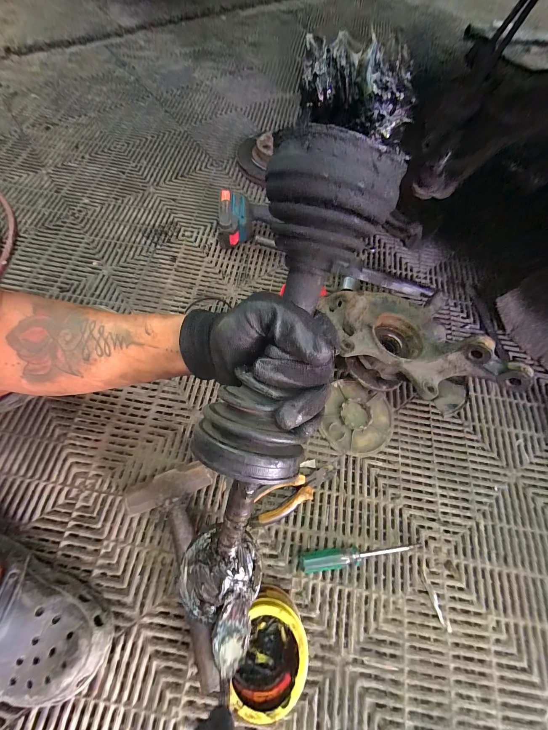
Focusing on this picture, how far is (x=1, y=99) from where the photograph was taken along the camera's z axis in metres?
0.740

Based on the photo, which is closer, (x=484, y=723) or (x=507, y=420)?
(x=484, y=723)

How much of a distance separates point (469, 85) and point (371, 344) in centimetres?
41.7

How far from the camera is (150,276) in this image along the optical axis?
0.589 m

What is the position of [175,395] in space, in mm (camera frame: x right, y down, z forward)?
(-181, 56, 498)

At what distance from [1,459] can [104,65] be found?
109.5 cm

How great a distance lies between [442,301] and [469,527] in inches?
14.51

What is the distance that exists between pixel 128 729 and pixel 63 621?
15.3cm

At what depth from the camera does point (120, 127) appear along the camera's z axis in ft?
2.453

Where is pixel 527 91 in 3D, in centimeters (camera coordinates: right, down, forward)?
(36.7, -39.6, 39.1)

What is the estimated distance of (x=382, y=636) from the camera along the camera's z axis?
373 mm

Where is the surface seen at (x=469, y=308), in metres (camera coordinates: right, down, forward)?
(0.421, -0.122, 0.581)

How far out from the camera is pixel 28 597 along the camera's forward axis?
0.329 metres

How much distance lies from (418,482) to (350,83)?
50.8 cm

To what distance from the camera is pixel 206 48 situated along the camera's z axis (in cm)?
87.6

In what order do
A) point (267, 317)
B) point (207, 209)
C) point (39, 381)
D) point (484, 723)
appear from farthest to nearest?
point (207, 209)
point (484, 723)
point (39, 381)
point (267, 317)

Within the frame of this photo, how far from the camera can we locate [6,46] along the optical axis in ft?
2.674

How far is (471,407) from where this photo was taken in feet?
1.649

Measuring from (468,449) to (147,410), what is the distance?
0.574 meters

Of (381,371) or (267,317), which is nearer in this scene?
(267,317)

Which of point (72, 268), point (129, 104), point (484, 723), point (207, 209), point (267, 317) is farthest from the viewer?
point (129, 104)

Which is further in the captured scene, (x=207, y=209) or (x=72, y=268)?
(x=207, y=209)

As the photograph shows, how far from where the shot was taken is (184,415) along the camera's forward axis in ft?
1.596
